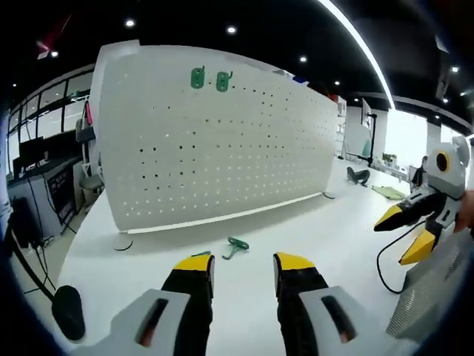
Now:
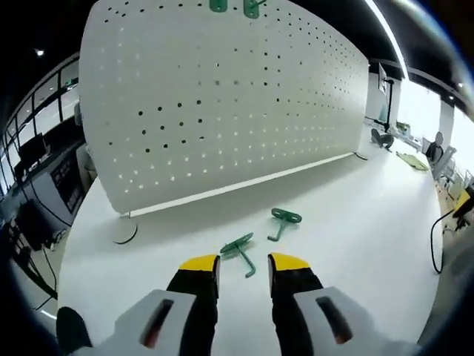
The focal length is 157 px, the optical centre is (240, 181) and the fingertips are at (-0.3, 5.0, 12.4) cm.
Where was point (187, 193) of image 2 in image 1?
[173, 222]
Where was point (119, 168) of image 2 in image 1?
[124, 197]
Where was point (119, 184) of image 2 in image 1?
[123, 208]
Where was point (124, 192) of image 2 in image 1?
[126, 215]
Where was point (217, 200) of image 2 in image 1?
[198, 229]
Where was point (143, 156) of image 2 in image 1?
[142, 191]
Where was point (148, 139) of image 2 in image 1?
[147, 181]
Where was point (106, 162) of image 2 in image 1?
[115, 189]
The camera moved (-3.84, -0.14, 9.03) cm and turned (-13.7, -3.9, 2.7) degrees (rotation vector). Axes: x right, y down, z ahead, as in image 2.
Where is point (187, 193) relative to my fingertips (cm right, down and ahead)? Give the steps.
Match in image 1: (173, 222)
Lens distortion: small
Corrected for the turn = (173, 222) rotated by (13.7, 3.9, -2.7) degrees = (188, 186)
Shift in y = 186 - 193 = -7 px, too small to triangulate
Depth: about 24.2 cm
Right of the camera: about -8.6 cm
Down from the camera: about 1.9 cm
From the fingertips = (right, down, depth) - fingertips = (-8.6, 1.9, 24.2) - (-0.3, 5.0, 12.4) = (-8.3, -3.1, 11.8) cm
Between the fingers? no
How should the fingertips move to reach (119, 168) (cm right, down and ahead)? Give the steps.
Match in image 1: (124, 197)
Lens distortion: too large to triangulate
Depth: about 16.9 cm
Right of the camera: about -16.8 cm
Down from the camera: about -1.8 cm
From the fingertips = (right, down, depth) - fingertips = (-16.8, -1.8, 16.9) - (-0.3, 5.0, 12.4) = (-16.5, -6.8, 4.5) cm
Between the fingers? no
